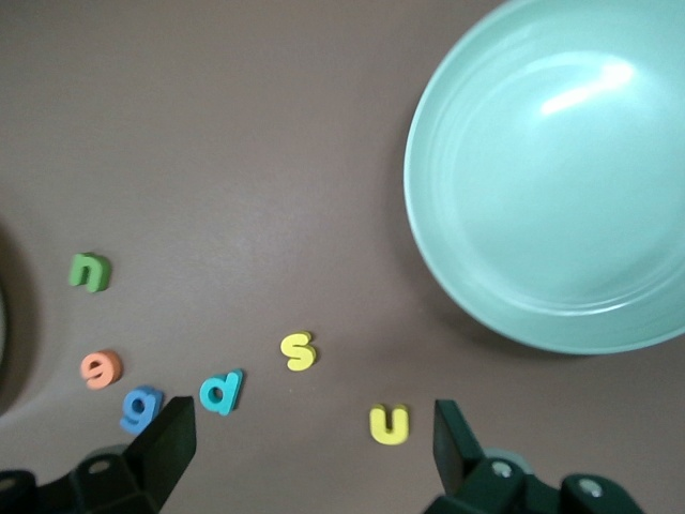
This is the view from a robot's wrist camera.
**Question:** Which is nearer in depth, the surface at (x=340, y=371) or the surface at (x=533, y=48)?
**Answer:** surface at (x=533, y=48)

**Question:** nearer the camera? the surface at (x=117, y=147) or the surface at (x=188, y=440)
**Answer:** surface at (x=188, y=440)

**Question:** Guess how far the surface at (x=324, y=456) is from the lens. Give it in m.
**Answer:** 0.282

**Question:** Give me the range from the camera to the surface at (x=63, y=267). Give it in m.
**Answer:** 0.301

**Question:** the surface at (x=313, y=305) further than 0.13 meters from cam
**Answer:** Yes.

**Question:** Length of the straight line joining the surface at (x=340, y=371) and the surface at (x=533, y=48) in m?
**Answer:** 0.228

